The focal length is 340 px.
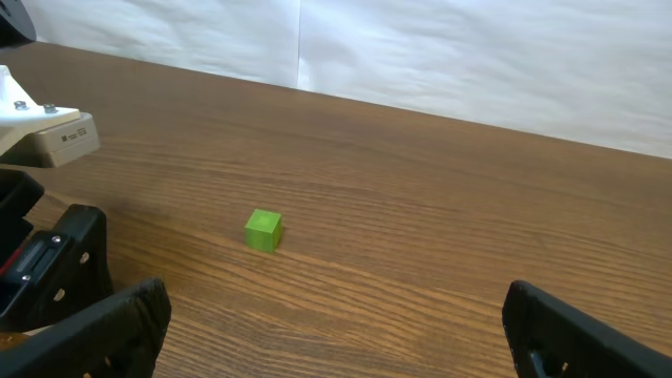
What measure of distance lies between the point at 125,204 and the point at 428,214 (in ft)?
1.081

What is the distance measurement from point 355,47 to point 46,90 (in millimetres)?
504

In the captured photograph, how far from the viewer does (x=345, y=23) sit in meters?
0.562

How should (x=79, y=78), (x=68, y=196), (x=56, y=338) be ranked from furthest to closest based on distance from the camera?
(x=79, y=78), (x=68, y=196), (x=56, y=338)

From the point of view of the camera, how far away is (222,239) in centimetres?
33.1

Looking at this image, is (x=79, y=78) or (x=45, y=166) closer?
(x=45, y=166)

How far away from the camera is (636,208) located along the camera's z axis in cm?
44.7

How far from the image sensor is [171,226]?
34.0cm

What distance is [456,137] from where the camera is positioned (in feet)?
1.822

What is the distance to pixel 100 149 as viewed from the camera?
1.423ft

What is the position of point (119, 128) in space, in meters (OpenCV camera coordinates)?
(-0.301, -0.090, 0.478)

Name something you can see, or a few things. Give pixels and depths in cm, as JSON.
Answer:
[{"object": "green cube", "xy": [264, 230], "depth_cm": 31.5}, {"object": "white backdrop", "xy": [474, 63], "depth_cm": 55.2}]

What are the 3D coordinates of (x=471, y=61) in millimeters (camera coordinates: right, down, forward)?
(222, -211, 551)

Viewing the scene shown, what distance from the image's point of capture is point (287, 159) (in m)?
0.457

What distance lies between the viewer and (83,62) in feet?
2.154

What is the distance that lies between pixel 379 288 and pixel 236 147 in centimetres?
27.9

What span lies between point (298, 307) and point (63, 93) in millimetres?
544

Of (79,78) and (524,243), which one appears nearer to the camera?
(524,243)
